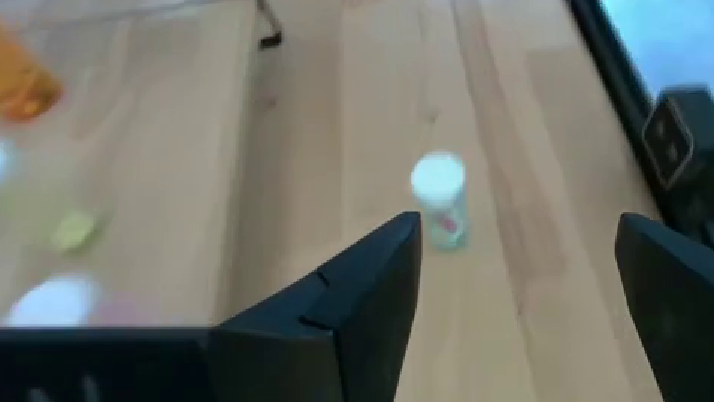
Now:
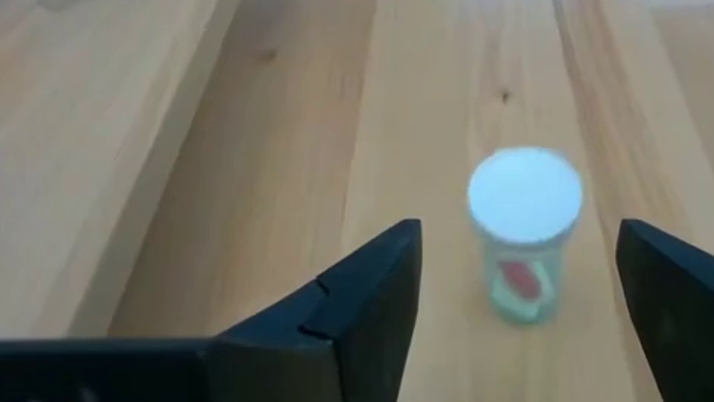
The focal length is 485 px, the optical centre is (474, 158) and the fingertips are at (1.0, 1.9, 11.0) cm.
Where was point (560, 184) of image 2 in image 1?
[464, 170]
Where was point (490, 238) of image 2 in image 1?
[426, 200]
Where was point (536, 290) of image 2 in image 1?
[454, 227]
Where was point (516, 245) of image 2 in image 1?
[440, 204]
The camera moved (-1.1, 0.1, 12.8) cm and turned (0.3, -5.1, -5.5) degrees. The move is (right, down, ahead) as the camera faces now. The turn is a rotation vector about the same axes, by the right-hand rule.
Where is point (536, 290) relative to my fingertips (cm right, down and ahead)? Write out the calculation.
Same point in image 1: (454, 227)
Lens distortion: small
With the camera's turn undone = (454, 227) rotated by (-0.3, 5.1, 5.5) degrees = (490, 229)
Shift in y = 229 - 290 = -61 px
Pixels from centre = 229 - 158 = 71 px
Depth = (focal length * move down - pixels from centre * move ahead) / shift = (485 * 0.1 - 71 * 12.8) / (-61) = (48.5 - 908.8) / (-61) = -860.3 / (-61) = 14.1 cm
Right of the camera = (x - centre x) * depth / focal length = (536 - 474) * 14.1 / 485 = 1.8 cm
Down from the camera = (y - centre y) * depth / focal length = (290 - 158) * 14.1 / 485 = 3.8 cm
From the fingertips = (right, down, depth) - fingertips = (1.8, 3.8, 14.1) - (1.0, 1.9, 11.0) = (0.8, 1.9, 3.1) cm
Between the fingers? no
